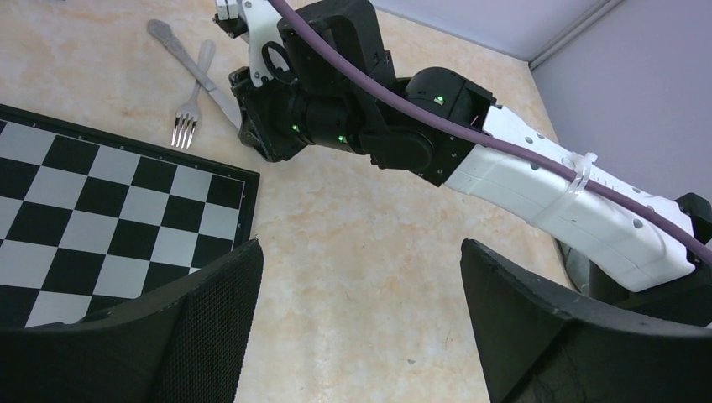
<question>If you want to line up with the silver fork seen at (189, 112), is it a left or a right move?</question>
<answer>Left.</answer>
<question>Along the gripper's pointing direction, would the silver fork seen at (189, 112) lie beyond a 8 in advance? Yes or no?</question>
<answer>Yes.</answer>
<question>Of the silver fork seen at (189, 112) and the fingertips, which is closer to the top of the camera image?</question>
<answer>The silver fork seen at (189, 112).</answer>
